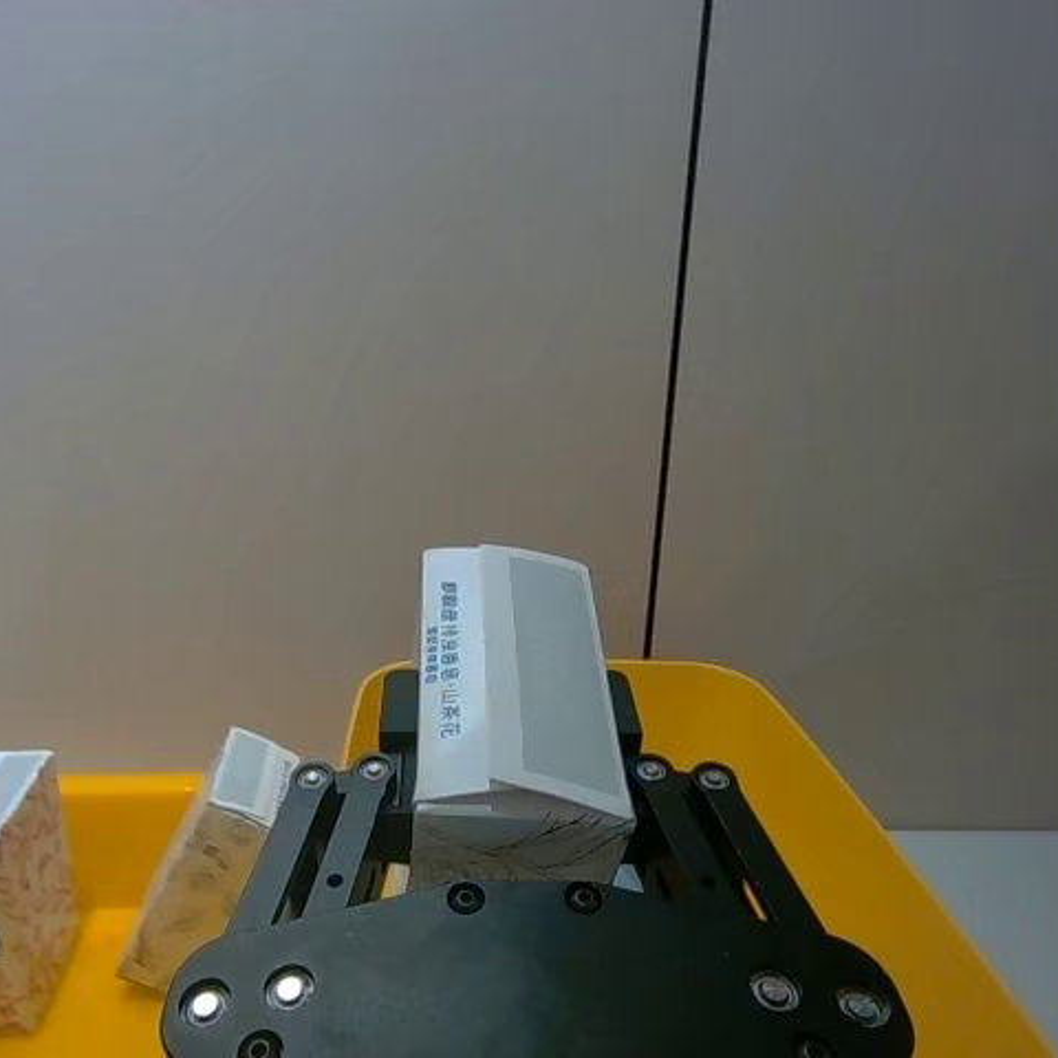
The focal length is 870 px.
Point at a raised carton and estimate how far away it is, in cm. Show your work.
Pixel: (514, 702)
Edges: (419, 715), (613, 715)
Span in the image = 613 - 419 = 194 px
Physical span ≈ 3.3 cm
Distance = focal length × physical span / span in the image = 870 × 3.3 / 194 = 14.8 cm
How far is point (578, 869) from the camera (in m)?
0.14
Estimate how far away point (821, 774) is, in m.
0.37
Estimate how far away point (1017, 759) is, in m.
0.50
